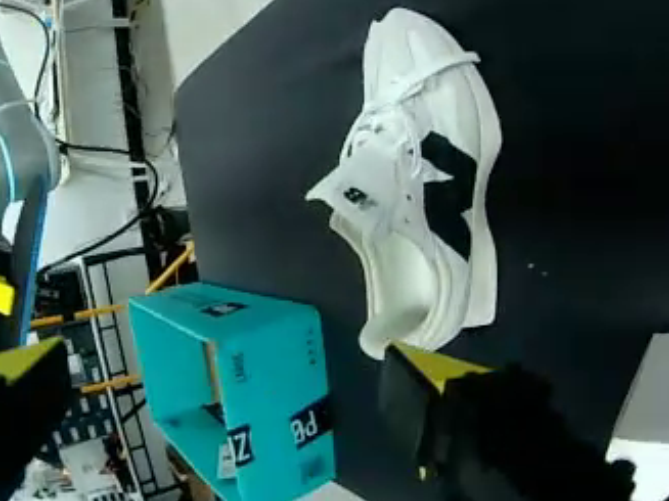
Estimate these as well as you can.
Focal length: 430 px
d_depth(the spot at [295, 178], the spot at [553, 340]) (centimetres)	22.1
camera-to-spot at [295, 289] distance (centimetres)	60.6
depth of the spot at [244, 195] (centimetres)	65.7
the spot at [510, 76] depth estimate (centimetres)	31.3
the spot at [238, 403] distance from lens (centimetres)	48.8
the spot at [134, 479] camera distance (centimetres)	268.7
